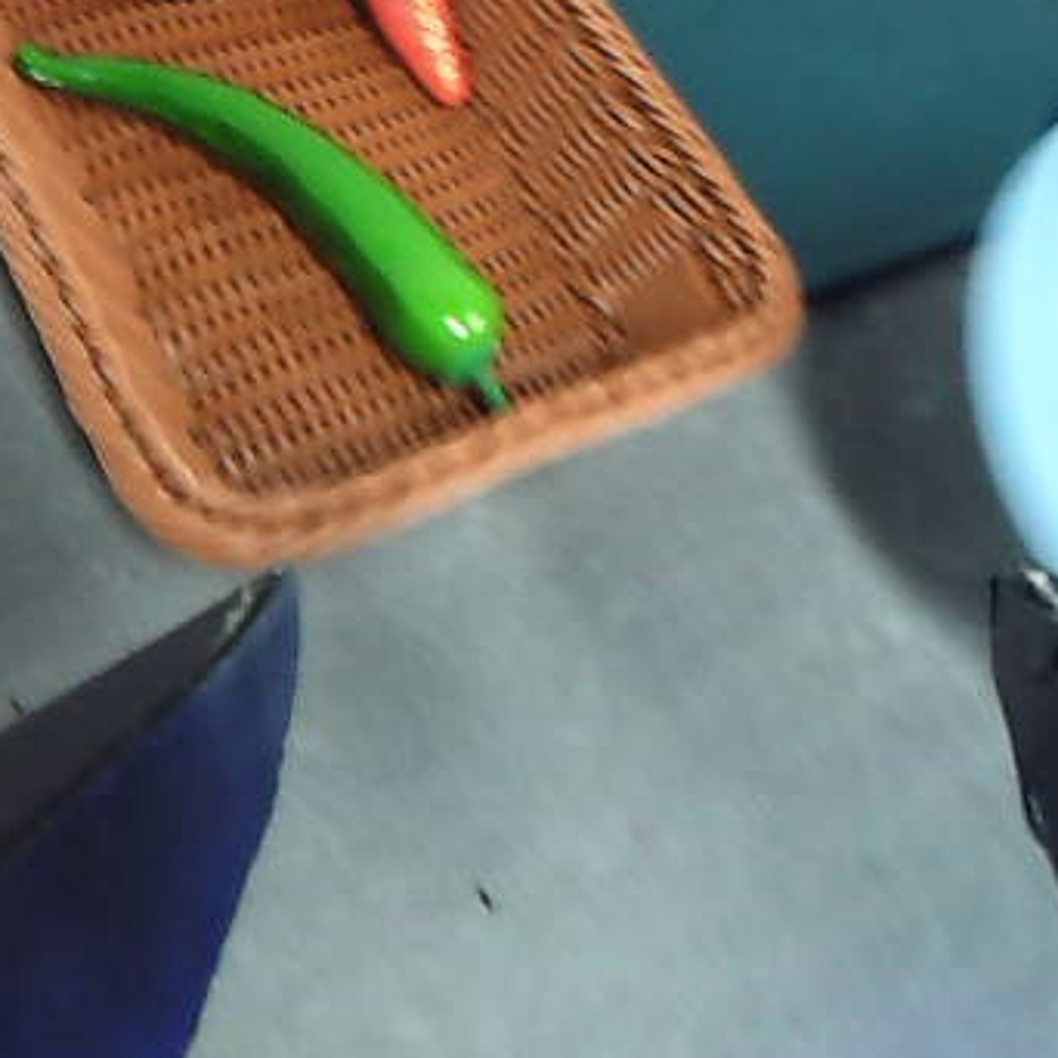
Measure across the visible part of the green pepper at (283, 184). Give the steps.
Actual size ≈ 14.3 cm
Edge pixels: (110, 55), (497, 345)
Size in pixels = √((497 - 110)² + (345 - 55)²) = 484 px
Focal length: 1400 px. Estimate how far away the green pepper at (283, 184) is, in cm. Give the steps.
Depth = focal length · actual size / size in pixels = 1400 · 14.3 / 484 = 41.4 cm
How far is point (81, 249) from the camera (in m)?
0.360
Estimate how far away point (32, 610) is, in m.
0.354
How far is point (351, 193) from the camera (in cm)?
40.1
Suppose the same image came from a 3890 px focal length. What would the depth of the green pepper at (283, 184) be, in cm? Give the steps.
Depth = focal length · actual size / size in pixels = 3890 · 14.3 / 484 = 114.9 cm
